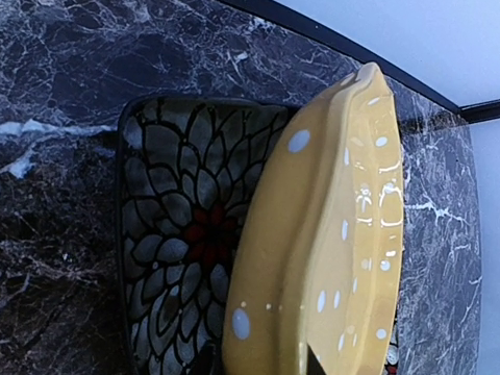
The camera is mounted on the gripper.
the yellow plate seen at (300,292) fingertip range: 4.1 centimeters
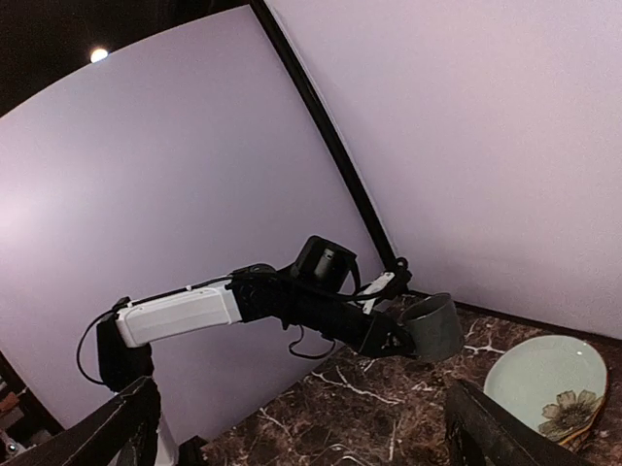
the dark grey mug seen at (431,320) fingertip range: 40.7 centimeters
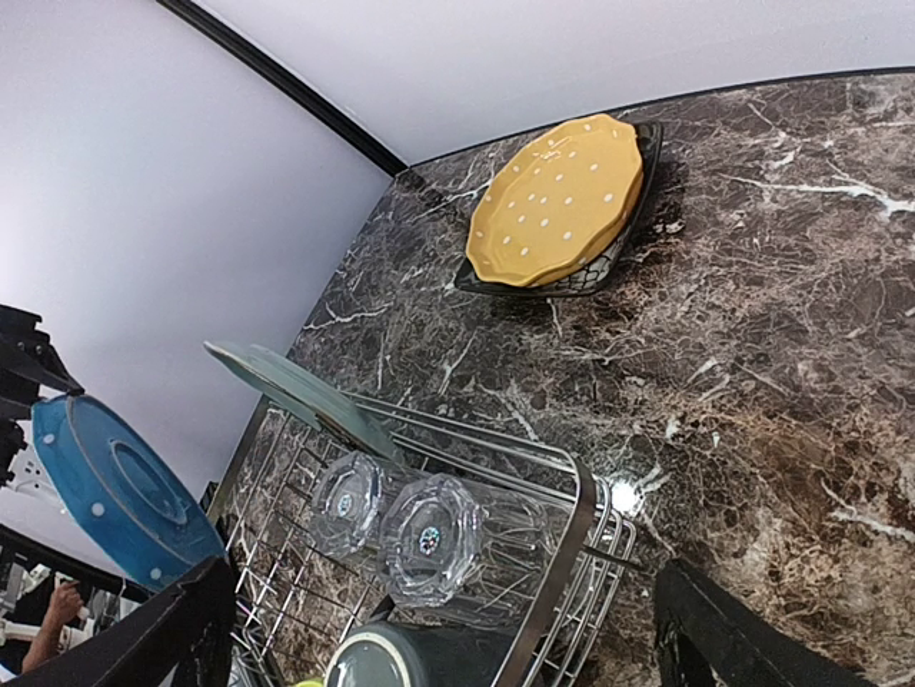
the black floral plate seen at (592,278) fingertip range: 30.4 centimeters
